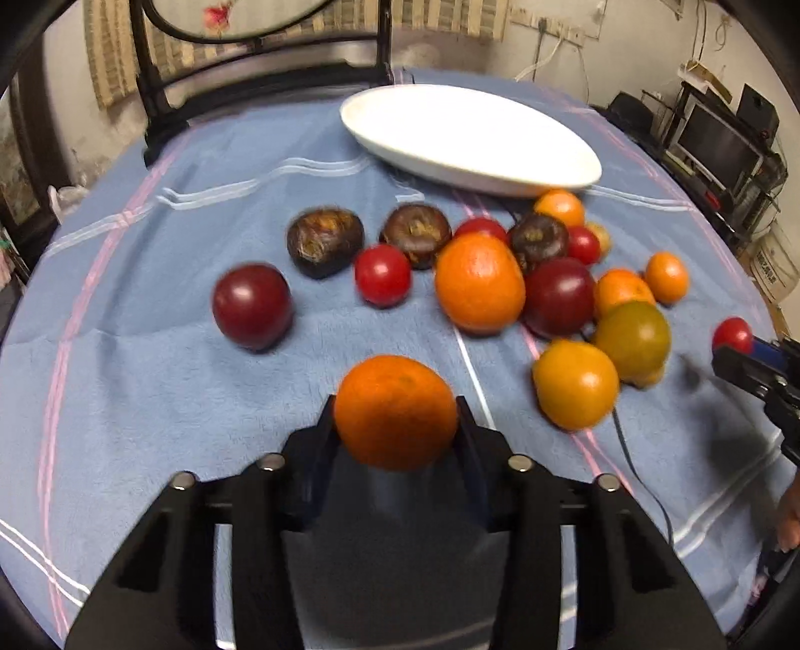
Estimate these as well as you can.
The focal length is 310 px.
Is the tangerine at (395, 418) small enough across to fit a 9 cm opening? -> Yep
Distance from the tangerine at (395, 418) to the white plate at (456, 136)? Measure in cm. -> Straight line: 29.0 cm.
